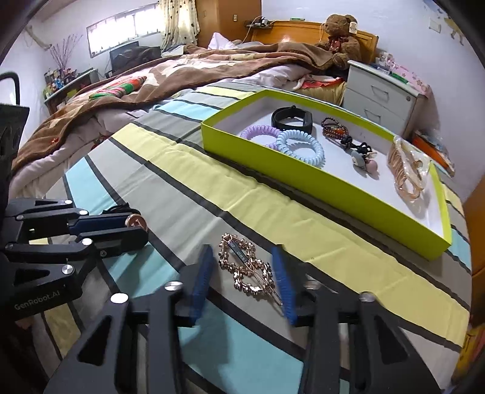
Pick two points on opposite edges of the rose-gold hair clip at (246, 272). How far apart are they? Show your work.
Actual size: about 2.5 cm
Endpoints: (233, 282), (264, 261)
Size in the image = sqrt((264 - 233)^2 + (282 - 261)^2) = 37 px
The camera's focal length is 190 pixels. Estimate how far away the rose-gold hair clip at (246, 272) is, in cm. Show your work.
Depth = focal length * actual size / size in the image = 190 * 2.5 / 37 = 12.8 cm
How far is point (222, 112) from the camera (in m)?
0.196
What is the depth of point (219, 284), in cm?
11.3
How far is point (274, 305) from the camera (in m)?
0.103
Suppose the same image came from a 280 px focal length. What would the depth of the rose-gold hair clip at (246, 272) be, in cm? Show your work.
Depth = focal length * actual size / size in the image = 280 * 2.5 / 37 = 18.9 cm
